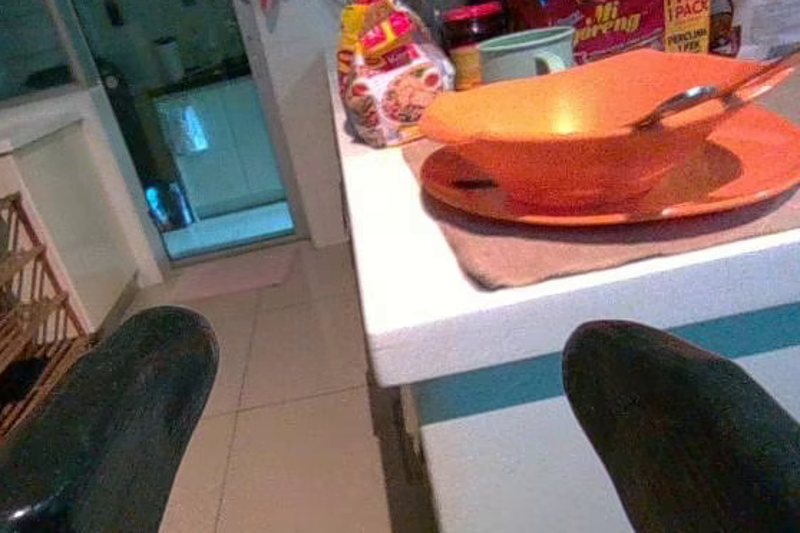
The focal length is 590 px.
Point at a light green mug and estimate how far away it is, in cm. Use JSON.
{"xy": [526, 50], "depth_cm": 46.9}
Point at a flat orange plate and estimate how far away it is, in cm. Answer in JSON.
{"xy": [729, 172], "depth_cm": 32.6}
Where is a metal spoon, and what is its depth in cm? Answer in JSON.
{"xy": [700, 93], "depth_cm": 25.8}
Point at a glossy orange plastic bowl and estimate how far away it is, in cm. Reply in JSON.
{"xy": [569, 118], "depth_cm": 40.5}
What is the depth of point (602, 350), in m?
0.091
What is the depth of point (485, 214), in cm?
33.3
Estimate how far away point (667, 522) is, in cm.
7.5
